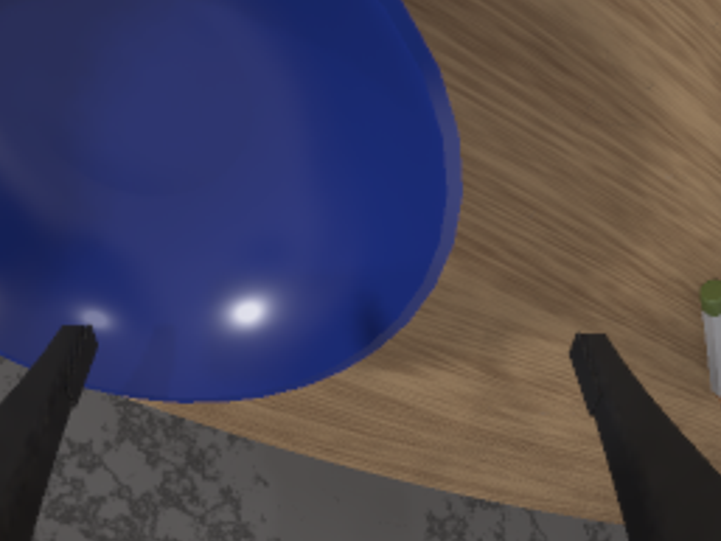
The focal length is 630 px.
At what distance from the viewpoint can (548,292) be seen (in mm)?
209

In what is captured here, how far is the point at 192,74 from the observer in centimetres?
14.6

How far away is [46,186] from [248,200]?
6.3 centimetres

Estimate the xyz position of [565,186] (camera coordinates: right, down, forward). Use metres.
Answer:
(0.059, -0.024, 0.174)

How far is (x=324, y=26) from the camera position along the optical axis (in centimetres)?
12.6

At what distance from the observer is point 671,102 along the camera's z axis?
151mm

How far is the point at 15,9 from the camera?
13.0 cm

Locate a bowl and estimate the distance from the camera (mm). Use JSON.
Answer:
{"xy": [124, 107], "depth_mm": 153}

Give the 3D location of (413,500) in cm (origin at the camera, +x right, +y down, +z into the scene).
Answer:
(4.6, 19.7, 51.3)

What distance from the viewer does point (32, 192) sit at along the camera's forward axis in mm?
171

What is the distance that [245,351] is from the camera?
18.3 centimetres

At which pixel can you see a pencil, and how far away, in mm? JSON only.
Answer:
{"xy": [716, 337], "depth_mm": 211}

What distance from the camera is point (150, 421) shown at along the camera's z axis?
43.4 cm
